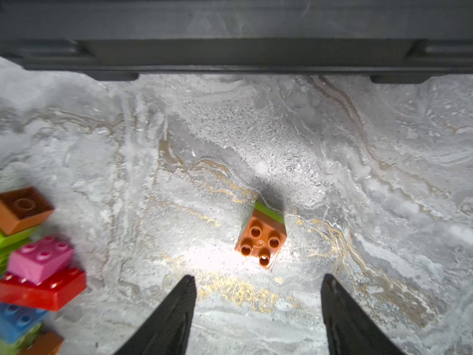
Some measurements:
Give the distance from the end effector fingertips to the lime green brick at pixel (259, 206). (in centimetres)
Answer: 9.1cm
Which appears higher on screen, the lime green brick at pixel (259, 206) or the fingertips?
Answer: the lime green brick at pixel (259, 206)
